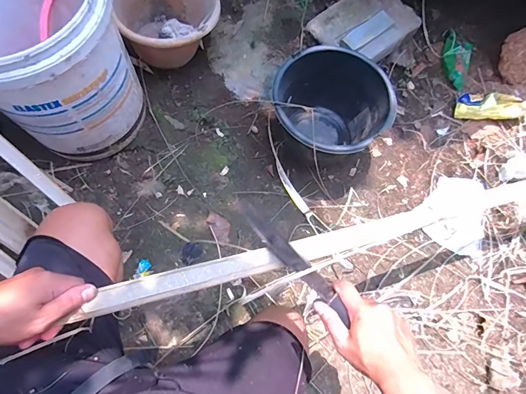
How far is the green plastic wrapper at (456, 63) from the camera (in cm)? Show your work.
Endpoints: (450, 29), (460, 90)
Physical span: about 18.4 cm
Apparent span = sqrt((460 - 450)^2 + (90 - 29)^2) = 62 px
Focal length: about 370 px
Depth = focal length * physical span / apparent span = 370 * 18.4 / 62 = 109.8 cm
